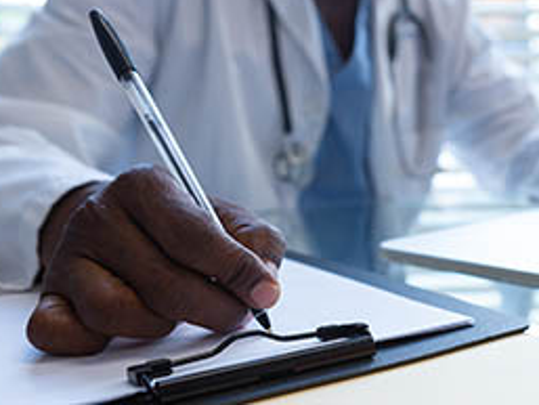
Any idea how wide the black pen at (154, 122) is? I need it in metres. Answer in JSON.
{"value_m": 0.009}
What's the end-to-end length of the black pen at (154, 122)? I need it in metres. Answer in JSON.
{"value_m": 0.166}
